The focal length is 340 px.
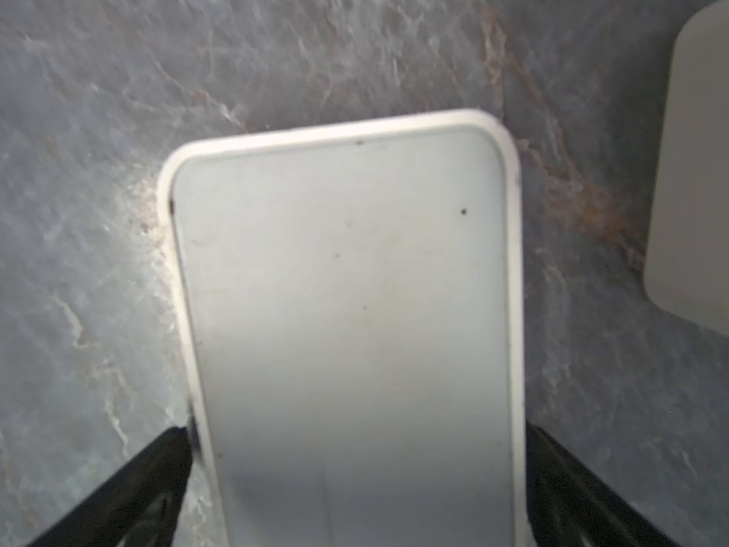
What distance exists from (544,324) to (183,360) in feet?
0.32

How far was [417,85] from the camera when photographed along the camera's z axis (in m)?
0.08

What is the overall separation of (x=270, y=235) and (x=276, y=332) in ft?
0.06

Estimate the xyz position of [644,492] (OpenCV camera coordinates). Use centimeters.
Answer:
(8.0, 5.8, 10.6)

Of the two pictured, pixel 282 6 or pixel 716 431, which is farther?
pixel 716 431

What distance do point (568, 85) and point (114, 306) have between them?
0.13m

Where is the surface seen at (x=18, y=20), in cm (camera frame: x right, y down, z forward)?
(-8.4, -5.7, 7.6)

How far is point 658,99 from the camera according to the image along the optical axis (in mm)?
82

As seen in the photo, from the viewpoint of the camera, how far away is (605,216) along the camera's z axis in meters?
0.09

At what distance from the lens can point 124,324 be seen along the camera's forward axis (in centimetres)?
9.3

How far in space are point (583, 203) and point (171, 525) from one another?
135mm

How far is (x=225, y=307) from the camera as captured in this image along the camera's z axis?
0.07 m

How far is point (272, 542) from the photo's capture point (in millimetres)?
87

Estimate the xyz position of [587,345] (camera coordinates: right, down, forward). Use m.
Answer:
(0.059, 0.018, 0.095)

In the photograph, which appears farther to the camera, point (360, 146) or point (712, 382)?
point (712, 382)

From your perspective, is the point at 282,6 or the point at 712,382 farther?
the point at 712,382

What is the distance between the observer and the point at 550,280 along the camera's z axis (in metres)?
0.09

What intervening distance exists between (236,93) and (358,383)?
70 millimetres

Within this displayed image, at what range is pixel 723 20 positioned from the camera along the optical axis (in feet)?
0.23

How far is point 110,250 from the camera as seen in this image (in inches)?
3.49

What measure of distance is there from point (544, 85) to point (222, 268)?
0.08 metres
